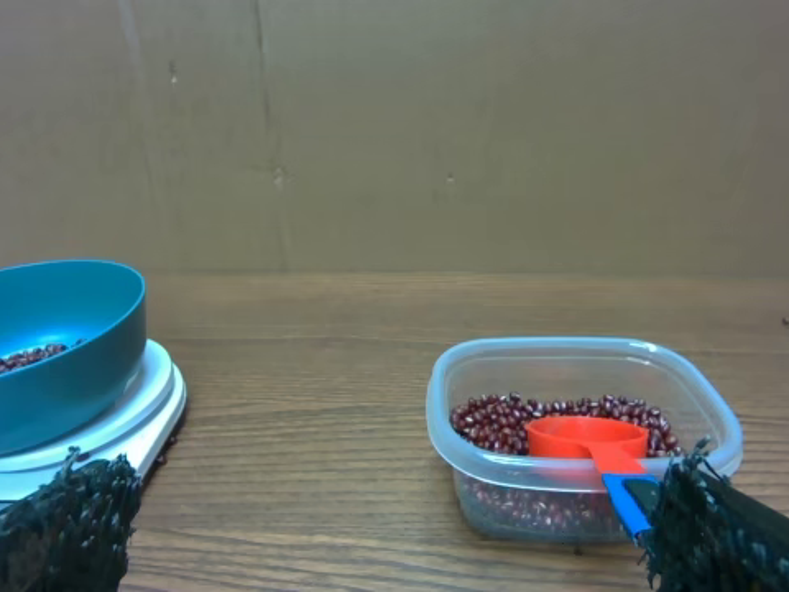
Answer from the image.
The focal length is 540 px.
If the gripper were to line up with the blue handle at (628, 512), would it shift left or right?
right
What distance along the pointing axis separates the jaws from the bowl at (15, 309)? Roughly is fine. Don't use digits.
two hundred eighty-five millimetres
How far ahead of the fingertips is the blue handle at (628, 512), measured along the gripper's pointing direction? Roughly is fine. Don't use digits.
seventy-three millimetres
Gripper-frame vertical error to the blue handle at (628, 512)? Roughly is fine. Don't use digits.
down: eighty-three millimetres
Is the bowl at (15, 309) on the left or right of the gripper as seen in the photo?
left
